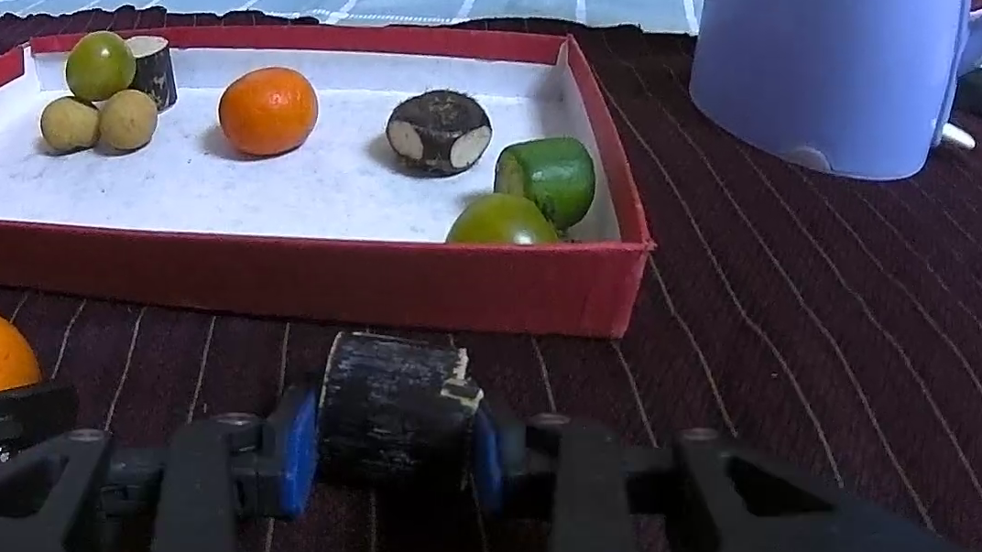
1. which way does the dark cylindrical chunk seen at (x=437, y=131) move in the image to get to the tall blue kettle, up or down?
Up.
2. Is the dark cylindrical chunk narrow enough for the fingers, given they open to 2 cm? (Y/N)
N.
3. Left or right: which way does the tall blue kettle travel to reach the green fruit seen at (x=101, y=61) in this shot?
Left.
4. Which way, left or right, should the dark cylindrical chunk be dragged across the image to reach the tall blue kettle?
Right.
